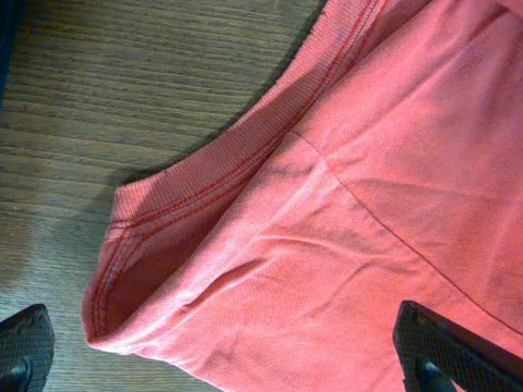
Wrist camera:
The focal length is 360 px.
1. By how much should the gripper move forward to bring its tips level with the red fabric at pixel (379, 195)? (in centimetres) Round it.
8 cm
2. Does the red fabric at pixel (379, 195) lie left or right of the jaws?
right
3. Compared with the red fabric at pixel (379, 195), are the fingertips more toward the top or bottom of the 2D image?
bottom
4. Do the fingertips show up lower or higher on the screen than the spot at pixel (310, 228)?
lower
